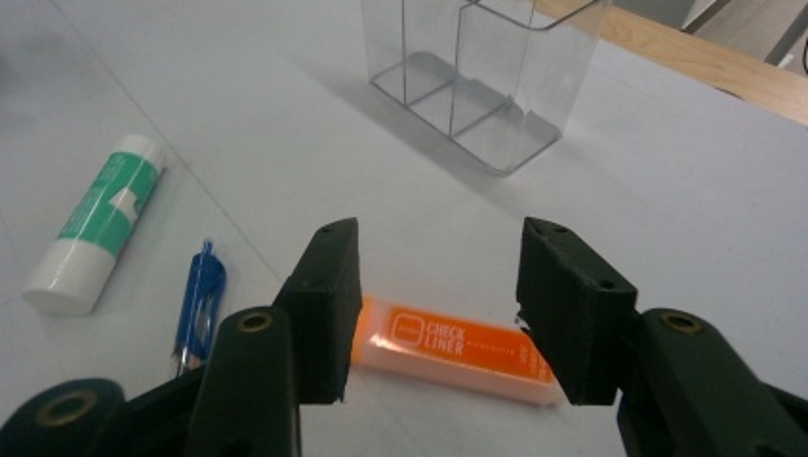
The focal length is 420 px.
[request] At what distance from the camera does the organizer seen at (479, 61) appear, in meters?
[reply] Maybe 0.195 m.
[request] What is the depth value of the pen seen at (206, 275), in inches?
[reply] I'd estimate 7.4 in.
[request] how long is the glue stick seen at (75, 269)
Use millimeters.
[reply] It comes to about 96 mm.
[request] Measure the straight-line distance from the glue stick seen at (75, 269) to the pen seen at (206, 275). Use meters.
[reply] 0.053 m
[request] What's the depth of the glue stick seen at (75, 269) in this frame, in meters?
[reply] Its depth is about 0.177 m.
